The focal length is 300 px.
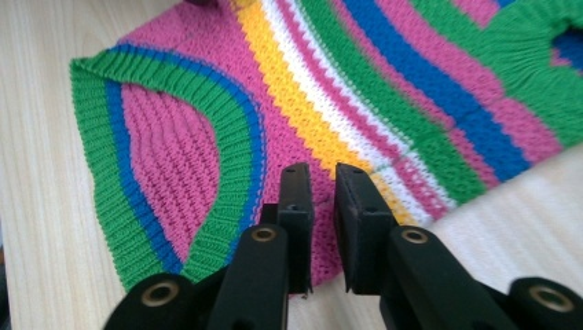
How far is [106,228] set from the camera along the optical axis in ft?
0.406

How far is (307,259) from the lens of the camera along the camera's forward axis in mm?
75

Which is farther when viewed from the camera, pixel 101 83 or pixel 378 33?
pixel 101 83

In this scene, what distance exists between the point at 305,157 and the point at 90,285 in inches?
4.51

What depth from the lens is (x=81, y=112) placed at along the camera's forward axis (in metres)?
0.159

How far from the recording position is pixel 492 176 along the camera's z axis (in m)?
0.108

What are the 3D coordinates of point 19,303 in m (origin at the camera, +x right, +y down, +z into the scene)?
(-0.124, 0.064, 0.137)

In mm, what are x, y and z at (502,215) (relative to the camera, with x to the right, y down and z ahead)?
(84, 20, 118)

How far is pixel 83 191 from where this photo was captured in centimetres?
14.9

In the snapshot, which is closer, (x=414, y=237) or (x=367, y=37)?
(x=414, y=237)

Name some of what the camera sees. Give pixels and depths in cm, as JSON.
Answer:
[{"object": "sweater", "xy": [171, 158], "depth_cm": 12.8}]

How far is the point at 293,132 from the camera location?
12.0 cm

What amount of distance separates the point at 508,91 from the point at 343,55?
0.232 feet

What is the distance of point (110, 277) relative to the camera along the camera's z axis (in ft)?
0.438

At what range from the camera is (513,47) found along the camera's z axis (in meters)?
0.130

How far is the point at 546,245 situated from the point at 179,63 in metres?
0.181

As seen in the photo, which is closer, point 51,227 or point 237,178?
point 237,178

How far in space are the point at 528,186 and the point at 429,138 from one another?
5.2cm
